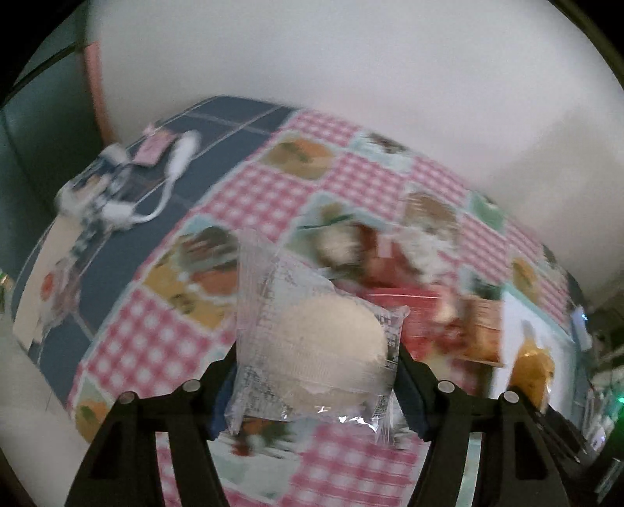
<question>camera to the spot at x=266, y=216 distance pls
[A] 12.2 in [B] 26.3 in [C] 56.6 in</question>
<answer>[A] 12.2 in</answer>
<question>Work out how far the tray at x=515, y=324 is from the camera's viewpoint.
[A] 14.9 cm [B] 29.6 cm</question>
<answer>[B] 29.6 cm</answer>
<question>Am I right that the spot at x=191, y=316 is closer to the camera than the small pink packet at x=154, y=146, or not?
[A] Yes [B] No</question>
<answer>[A] Yes</answer>
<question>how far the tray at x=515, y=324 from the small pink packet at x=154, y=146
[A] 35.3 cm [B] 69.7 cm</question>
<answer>[B] 69.7 cm</answer>
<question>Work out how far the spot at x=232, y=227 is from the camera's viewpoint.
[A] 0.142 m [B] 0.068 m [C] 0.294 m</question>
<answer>[C] 0.294 m</answer>
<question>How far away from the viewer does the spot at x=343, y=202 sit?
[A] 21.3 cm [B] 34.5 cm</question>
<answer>[B] 34.5 cm</answer>
